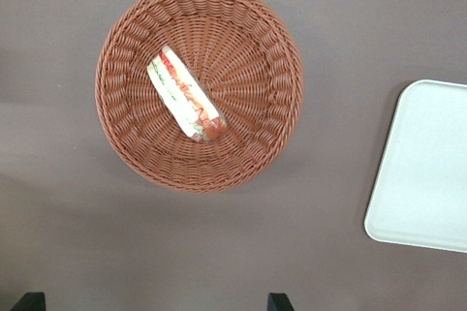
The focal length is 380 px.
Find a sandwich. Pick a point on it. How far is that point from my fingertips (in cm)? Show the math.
Where the fingertips would meet: at (159, 298), depth ≈ 16.3 cm
Sandwich: at (185, 96), depth ≈ 48.8 cm
Forward = object depth - fingertip depth = 48.8 - 16.3 = 32.5 cm
Right of the fingertips ≈ 0.9 cm
Down from the fingertips ≈ -15.9 cm
Distance = √(forward² + right² + down²) = √(32.5² + 0.9² + (-15.9)²) = 36.2 cm
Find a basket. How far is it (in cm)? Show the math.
Pixel: (263, 38)
Edge pixels: (95, 86), (303, 86)
Apparent size = 303 - 95 = 208 px
True size ≈ 29.1 cm
Depth = focal length · true size / apparent size = 380 · 29.1 / 208 = 53.2 cm
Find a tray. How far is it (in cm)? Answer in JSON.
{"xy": [442, 168], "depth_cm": 59.5}
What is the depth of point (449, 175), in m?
0.598
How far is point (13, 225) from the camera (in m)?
0.657
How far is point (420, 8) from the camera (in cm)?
53.3
